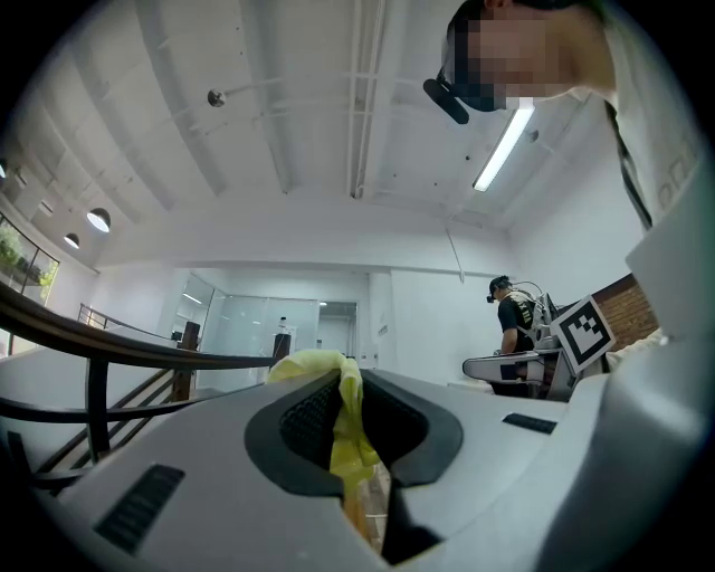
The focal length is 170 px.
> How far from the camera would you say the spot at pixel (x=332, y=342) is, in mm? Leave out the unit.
6725
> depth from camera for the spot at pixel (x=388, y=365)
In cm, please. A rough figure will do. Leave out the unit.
210
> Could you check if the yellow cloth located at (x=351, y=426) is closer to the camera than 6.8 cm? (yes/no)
No
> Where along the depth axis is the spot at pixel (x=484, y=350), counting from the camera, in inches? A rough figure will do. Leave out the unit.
74
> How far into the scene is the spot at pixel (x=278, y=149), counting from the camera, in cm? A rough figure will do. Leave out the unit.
199
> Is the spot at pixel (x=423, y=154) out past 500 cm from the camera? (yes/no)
No
